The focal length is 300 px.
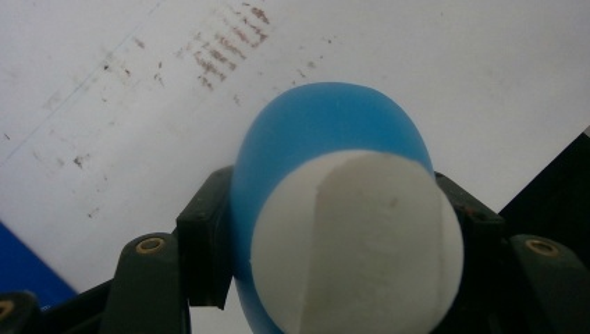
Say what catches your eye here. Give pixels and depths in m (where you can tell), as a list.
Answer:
- white cap (355,244): 0.059 m
- bottle (327,125)

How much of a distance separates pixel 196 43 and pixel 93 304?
0.21 meters

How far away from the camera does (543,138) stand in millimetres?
234

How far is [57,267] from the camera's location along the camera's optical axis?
0.24 meters

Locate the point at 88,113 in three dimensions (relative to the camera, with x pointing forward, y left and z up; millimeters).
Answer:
(233, 161, 42)

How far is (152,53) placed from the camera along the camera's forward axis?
0.23m

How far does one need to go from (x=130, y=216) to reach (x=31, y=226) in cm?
7.9

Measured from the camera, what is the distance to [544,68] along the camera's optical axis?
0.23 meters

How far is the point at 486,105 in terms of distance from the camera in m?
0.23

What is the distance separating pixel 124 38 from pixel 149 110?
0.194 ft

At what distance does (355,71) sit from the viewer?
23.3cm

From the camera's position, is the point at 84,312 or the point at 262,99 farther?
the point at 262,99

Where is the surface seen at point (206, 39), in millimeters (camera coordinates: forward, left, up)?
(232, 68, 98)

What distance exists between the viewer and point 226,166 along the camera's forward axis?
0.23m

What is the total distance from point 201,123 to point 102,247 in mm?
125

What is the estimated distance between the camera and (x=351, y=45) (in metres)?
0.23

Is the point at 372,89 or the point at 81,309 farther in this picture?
the point at 372,89
